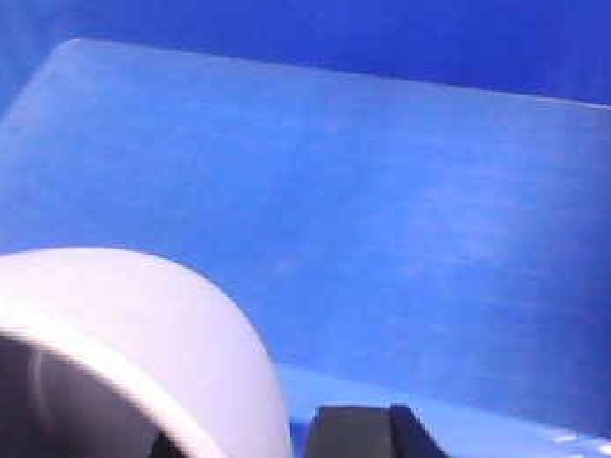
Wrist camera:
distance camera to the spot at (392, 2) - 48.5 cm
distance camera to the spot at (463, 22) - 48.3 cm
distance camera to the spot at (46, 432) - 17.2 cm
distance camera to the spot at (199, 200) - 47.7 cm
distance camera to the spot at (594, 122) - 49.3 cm
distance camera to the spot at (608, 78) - 48.6 cm
